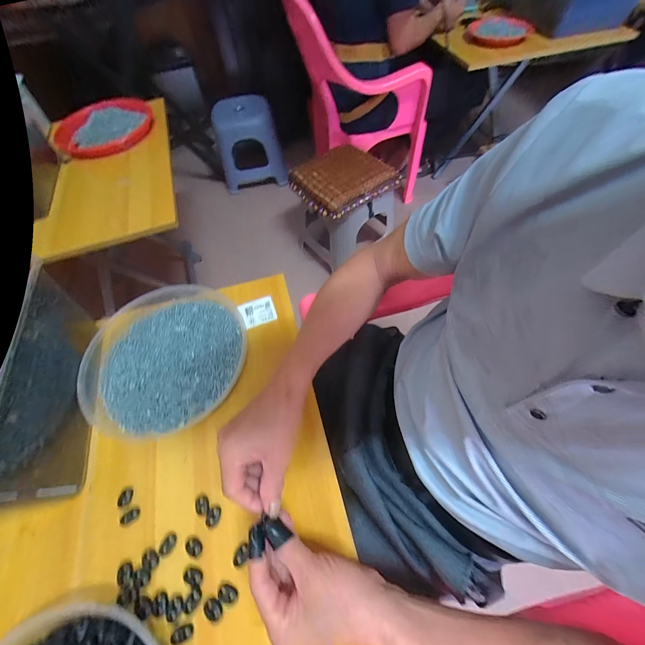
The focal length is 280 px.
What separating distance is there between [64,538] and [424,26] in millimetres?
1500

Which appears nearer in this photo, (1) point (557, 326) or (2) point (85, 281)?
(1) point (557, 326)

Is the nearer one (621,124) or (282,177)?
(621,124)

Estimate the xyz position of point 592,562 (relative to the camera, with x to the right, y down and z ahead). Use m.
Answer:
(0.211, 0.188, 0.221)

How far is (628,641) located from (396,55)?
1278mm

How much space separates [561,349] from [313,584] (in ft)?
0.884

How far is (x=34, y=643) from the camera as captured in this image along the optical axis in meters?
0.264

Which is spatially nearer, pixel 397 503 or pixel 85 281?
pixel 397 503

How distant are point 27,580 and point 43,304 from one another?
1.063 feet

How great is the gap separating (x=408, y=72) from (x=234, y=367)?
107.3cm

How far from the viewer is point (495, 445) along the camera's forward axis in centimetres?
26.4

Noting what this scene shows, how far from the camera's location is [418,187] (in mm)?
1430

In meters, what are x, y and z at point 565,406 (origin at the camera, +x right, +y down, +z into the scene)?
(0.173, 0.060, 0.202)

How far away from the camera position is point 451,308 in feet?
1.084

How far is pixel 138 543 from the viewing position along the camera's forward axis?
32.0 cm

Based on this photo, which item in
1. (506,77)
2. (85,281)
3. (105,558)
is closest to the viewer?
(105,558)

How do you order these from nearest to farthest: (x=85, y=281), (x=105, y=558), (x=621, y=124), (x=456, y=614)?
(x=621, y=124), (x=456, y=614), (x=105, y=558), (x=85, y=281)

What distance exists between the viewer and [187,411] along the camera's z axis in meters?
0.370

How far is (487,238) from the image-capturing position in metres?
0.261

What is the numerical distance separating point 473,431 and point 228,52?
1830mm

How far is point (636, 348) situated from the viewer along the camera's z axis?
0.160m

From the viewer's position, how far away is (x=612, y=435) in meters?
0.182

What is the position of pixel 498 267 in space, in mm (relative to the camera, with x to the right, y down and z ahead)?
(161, -50, 257)
